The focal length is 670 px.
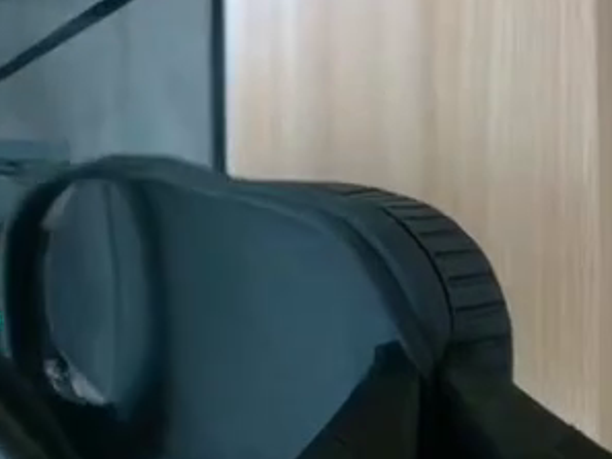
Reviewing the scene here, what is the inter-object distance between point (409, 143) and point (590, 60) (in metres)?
0.07

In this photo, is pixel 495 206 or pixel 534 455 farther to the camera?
pixel 495 206

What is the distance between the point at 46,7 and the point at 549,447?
10.878 ft

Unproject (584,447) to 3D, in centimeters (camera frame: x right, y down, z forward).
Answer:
(2.9, 2.3, 6.6)

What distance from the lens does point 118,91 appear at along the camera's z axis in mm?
2485

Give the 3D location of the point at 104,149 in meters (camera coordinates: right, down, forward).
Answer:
(-0.741, -0.295, 2.583)

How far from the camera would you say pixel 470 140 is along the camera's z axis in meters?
0.22

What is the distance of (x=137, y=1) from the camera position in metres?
2.38

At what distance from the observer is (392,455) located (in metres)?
0.07

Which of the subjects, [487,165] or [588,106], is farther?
[487,165]

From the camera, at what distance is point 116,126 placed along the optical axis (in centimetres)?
250.3

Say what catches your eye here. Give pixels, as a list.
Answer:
- wide strap (89, 299)

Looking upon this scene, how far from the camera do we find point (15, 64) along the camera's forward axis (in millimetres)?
3372

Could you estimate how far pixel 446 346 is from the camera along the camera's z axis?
0.10 metres

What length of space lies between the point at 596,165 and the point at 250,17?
0.637 ft

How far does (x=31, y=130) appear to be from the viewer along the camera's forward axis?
319.0cm

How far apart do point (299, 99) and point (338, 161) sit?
0.126 feet

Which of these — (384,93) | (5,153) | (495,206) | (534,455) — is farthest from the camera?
(5,153)
